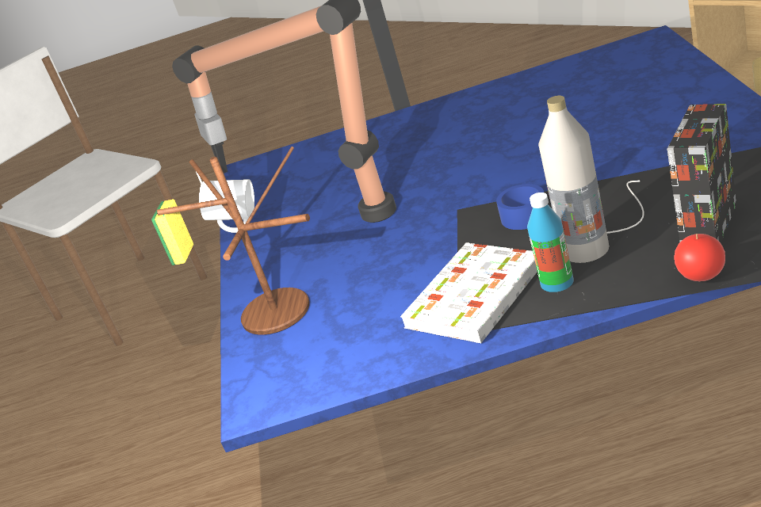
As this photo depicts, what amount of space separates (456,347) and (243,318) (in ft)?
1.531

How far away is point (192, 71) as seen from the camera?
2.191 metres

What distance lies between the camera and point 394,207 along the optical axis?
7.096 feet

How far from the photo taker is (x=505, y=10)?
467.4cm

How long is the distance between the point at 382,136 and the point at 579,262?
84.4 cm

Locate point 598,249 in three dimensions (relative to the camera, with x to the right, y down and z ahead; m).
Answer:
(0.396, -0.008, 1.806)

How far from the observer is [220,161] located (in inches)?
91.69

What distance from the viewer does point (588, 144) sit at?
1.716m

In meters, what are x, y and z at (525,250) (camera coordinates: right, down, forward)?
(0.270, -0.005, 1.853)

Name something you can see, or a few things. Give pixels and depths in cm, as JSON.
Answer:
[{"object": "bottle", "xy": [573, 183], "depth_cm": 173.0}, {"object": "box", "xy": [702, 172], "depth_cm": 165.4}]

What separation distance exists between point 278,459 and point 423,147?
88.2 cm

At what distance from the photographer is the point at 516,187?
201.6cm

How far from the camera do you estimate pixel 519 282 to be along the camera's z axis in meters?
1.785

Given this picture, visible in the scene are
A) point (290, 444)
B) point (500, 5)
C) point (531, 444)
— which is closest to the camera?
point (531, 444)

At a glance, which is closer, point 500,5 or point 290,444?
point 290,444

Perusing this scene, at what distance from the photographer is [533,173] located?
214.7 centimetres

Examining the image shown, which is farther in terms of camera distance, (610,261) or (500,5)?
(500,5)

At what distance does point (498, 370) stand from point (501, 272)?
2.784ft
